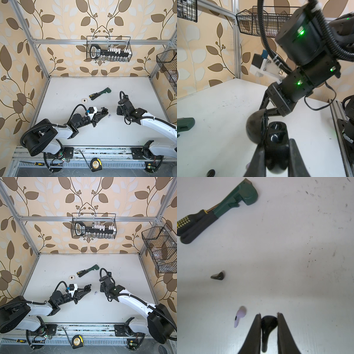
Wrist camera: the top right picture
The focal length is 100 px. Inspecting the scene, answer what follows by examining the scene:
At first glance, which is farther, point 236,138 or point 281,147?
point 236,138

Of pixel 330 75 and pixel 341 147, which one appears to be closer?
pixel 330 75

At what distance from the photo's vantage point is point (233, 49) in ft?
2.589

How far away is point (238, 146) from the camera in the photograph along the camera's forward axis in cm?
30.4

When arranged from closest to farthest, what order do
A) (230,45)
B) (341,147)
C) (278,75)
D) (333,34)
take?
(333,34) → (278,75) → (341,147) → (230,45)

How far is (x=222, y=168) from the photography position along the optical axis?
25.3 centimetres

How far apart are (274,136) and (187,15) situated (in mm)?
471

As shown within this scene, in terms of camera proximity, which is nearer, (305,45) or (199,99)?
(305,45)

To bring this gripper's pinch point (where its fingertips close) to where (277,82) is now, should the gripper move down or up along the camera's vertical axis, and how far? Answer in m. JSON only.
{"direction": "up", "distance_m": 0.064}

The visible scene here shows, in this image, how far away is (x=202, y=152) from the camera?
0.948 ft

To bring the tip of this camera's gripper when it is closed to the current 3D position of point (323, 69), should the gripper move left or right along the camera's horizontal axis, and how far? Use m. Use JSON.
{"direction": "right", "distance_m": 0.090}

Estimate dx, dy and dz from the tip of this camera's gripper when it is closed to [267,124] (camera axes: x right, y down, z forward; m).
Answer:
(-0.009, -0.016, 0.008)

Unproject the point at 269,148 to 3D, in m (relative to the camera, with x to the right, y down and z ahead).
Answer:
(0.004, 0.045, 0.080)

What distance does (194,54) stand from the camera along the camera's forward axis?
0.571m

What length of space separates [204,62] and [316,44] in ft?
2.128

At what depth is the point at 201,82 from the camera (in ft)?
2.085

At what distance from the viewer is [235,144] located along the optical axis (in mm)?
310

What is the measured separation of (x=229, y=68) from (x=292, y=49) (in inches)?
28.52

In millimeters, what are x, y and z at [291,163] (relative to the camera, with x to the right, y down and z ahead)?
(19, 50, 69)

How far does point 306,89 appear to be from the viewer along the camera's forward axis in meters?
0.186

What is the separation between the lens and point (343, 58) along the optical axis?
13.9cm

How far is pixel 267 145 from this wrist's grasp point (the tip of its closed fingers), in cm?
1.6

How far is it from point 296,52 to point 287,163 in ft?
0.456

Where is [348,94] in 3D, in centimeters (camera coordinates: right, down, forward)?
(51.4, 3.6, 55.1)

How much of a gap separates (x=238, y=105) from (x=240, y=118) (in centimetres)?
8.9

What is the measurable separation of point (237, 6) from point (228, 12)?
3.53 inches

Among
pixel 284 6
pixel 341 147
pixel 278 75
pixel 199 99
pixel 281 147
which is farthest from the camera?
pixel 284 6
